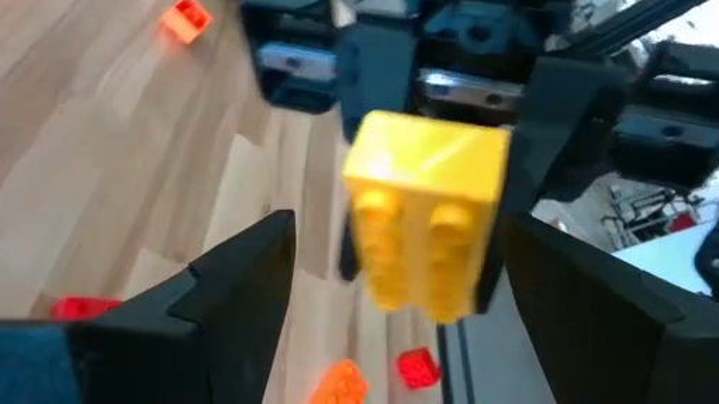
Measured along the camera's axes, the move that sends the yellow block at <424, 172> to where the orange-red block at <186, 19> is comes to 0.178m to the left, 0.129m up and 0.310m forward.
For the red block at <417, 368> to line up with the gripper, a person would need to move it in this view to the left.
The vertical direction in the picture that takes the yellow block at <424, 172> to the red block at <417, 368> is down.
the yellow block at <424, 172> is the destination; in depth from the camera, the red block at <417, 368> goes closer
